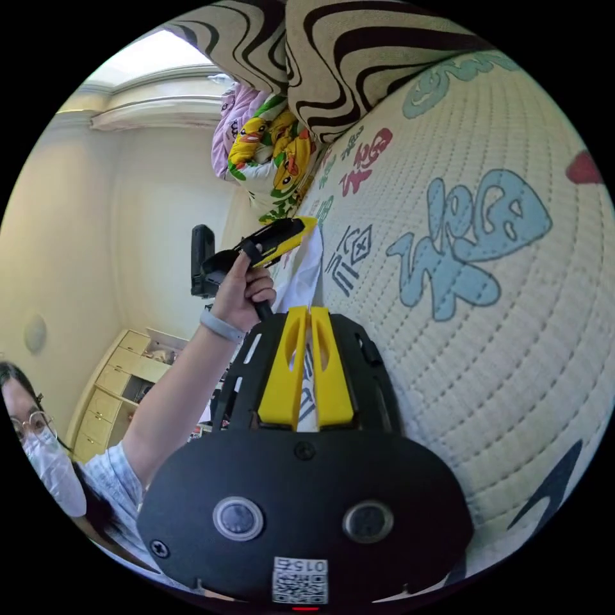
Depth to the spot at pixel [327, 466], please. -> Approx. 4.0 cm
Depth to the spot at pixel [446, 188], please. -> Approx. 6.8 cm
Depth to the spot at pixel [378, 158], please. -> Approx. 14.2 cm
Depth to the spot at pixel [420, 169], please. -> Approx. 8.6 cm
